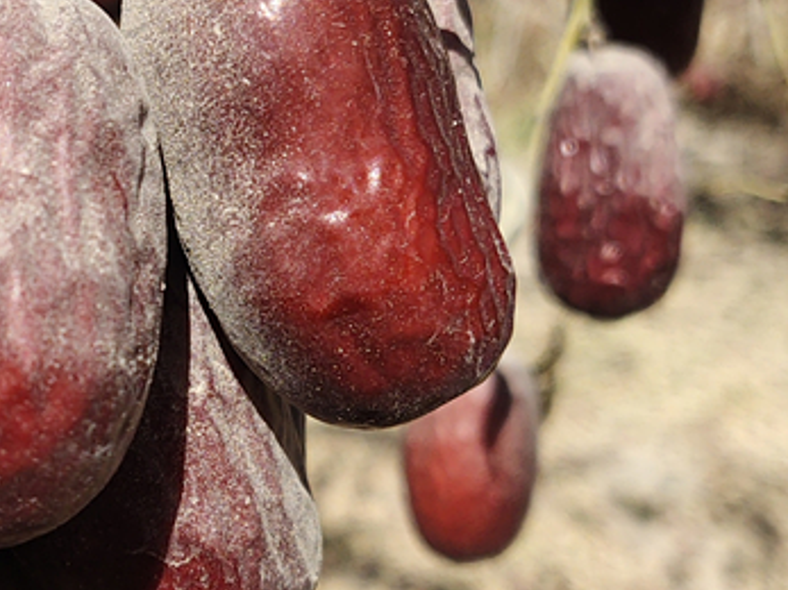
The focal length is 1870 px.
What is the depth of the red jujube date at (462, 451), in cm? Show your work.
Edge pixels: (497, 367), (495, 556)
Real span ~ 3.1 cm
Span in the image = sqrt((497 - 495)**2 + (556 - 367)**2) = 189 px
Depth = focal length * real span / span in the image = 1870 * 3.1 / 189 = 30.7 cm
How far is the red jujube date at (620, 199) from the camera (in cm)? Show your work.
Edge pixels: (611, 44), (611, 319)
Real span ~ 3.9 cm
Span in the image = 319 - 44 = 275 px
Depth = focal length * real span / span in the image = 1870 * 3.9 / 275 = 26.5 cm
